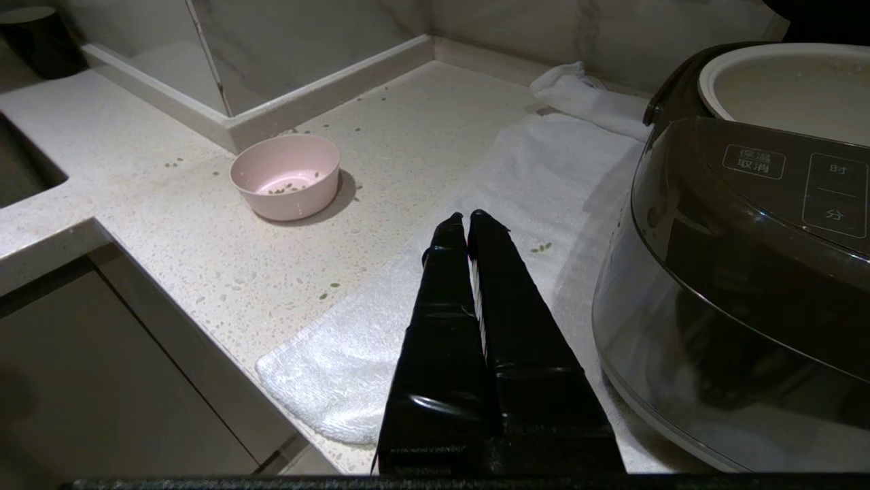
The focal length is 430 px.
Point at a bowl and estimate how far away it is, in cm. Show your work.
Location: (285, 178)
Edge pixels: (235, 187), (339, 170)
Apparent size = √((339 - 235)² + (187 - 170)²) = 105 px
True size ≈ 12.0 cm
Depth = focal length · true size / apparent size = 430 · 12.0 / 105 = 49.1 cm
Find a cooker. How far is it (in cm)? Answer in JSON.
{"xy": [734, 272], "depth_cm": 17.5}
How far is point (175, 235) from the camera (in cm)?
46.7
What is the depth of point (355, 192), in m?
0.513
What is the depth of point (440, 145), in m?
0.584
